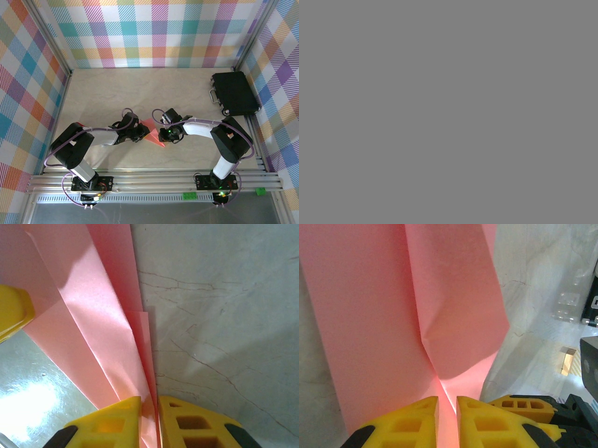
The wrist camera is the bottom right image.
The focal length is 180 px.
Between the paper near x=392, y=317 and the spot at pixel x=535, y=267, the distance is 148 millimeters.
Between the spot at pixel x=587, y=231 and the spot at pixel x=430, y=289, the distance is 300 millimeters.
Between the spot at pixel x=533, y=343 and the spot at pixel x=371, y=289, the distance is 208 millimeters.
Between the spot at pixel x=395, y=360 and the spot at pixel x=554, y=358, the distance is 340 millimeters.
